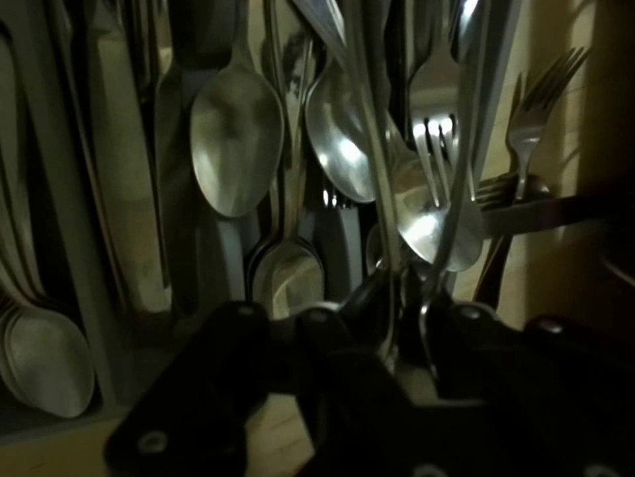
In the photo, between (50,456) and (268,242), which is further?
(50,456)

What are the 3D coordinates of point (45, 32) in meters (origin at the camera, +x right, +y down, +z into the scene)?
(-0.091, -0.069, 0.161)

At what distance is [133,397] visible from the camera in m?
0.27

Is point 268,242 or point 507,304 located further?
point 507,304

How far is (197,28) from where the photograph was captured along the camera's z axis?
19.1 cm

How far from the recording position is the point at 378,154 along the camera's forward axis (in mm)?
159

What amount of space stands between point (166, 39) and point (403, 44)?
0.335 feet

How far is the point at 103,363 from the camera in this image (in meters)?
0.24

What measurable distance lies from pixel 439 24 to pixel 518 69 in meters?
0.08

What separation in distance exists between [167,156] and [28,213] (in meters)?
0.06

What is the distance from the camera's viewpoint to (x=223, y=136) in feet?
0.68

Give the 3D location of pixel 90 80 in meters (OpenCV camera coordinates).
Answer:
(-0.086, -0.059, 0.181)

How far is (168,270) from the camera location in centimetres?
23.8

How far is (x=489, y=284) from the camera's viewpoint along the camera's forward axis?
1.187 ft

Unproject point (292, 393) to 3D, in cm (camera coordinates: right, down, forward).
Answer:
(-0.6, 3.9, 12.2)

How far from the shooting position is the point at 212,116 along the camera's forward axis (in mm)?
203

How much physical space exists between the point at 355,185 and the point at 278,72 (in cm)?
5.8

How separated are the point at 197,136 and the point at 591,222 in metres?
0.30

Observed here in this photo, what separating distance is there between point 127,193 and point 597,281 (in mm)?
367

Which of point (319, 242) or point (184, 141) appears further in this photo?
point (319, 242)

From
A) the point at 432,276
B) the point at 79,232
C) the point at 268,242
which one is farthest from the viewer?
the point at 268,242

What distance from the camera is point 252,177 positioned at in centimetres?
21.5

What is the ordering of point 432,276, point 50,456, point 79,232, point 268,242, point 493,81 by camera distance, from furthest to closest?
point 50,456, point 268,242, point 493,81, point 79,232, point 432,276
